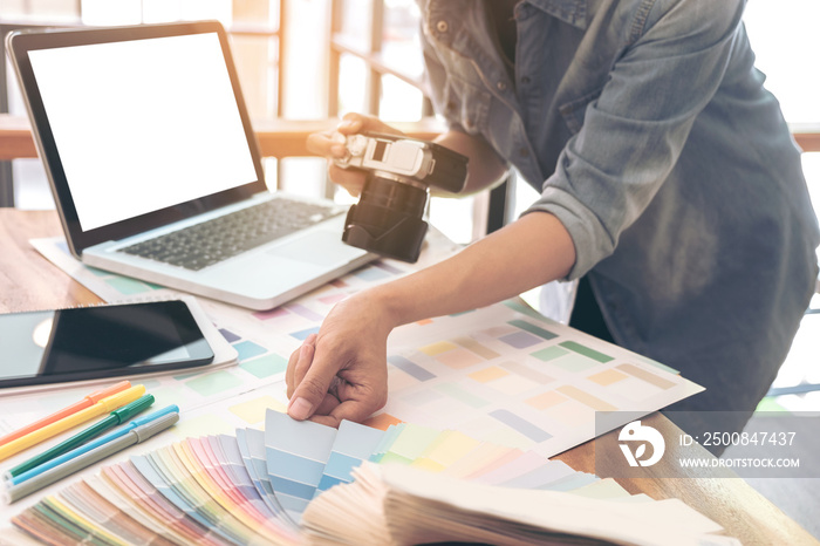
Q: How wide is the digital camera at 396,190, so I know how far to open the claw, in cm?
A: Roughly 11.9 cm.
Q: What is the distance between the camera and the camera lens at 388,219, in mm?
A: Close to 1073 mm.
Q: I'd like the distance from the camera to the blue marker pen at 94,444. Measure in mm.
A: Its depth is about 821 mm.
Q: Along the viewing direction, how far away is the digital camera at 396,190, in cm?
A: The digital camera at 396,190 sits about 107.8 cm away.
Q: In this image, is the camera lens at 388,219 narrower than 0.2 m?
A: Yes.
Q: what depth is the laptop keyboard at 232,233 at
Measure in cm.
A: It's 117.2 cm away.
